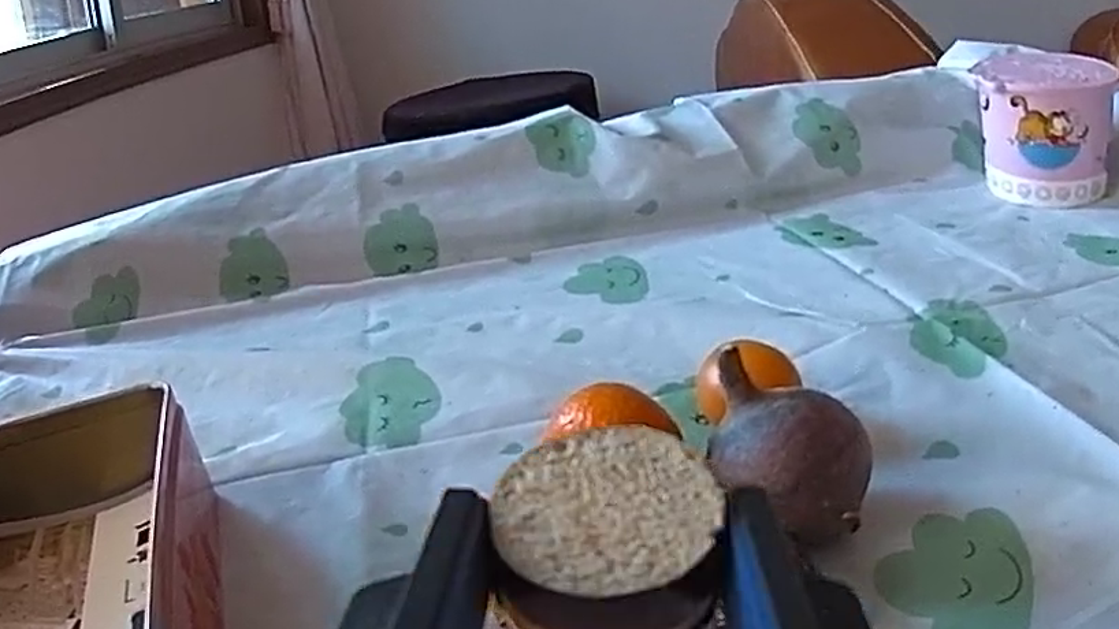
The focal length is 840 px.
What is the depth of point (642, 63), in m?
2.562
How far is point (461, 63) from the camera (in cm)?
256.8
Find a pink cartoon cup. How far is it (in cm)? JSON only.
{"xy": [1048, 103], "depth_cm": 44.3}
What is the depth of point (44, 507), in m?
0.272
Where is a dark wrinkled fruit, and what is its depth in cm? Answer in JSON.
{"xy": [790, 442], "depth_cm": 21.5}
